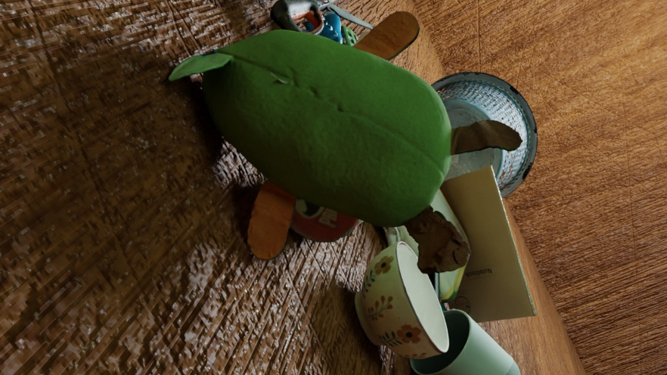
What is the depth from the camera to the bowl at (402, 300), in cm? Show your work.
Edges: (389, 245), (436, 355)
Real size across the view ≈ 11.4 cm
Size in the image = √((436 - 389)² + (355 - 245)²) = 120 px
Focal length ≈ 690 px
Distance = focal length × real size / size in the image = 690 × 11.4 / 120 = 65.5 cm
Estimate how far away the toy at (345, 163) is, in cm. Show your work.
Edges: (170, 76), (520, 141)
Real size across the view ≈ 26.5 cm
Size in the image = √((520 - 170)² + (141 - 76)²) = 356 px
Distance = focal length × real size / size in the image = 690 × 26.5 / 356 = 51.4 cm
